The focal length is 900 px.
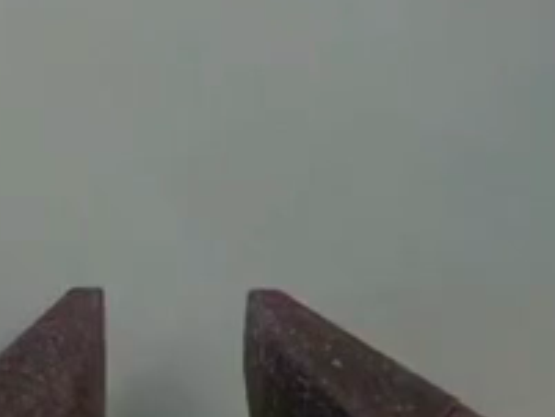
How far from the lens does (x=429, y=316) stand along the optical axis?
15.1 centimetres

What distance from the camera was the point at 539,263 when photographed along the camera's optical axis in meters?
0.17

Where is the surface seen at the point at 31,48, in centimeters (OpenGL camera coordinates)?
(-3.6, 2.4, -12.8)

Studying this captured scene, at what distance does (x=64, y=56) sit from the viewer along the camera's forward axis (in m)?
0.13

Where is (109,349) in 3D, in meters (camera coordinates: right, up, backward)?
(-0.022, -0.019, -0.117)

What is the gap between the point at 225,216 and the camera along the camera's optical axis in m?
0.14

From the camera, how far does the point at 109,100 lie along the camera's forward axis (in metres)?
0.13

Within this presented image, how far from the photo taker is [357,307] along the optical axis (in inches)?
5.64

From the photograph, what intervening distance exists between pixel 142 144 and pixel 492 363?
2.65 inches

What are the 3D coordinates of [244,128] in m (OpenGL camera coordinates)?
(-0.006, 0.013, -0.145)

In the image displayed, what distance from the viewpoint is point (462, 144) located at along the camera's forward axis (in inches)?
6.75

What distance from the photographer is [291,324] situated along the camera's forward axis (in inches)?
3.78

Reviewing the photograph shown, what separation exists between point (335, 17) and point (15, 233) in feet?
0.25

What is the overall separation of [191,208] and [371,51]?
0.176 feet

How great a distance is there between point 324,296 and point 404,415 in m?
0.07

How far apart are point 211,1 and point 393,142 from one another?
0.04 metres

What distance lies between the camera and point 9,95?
0.12m
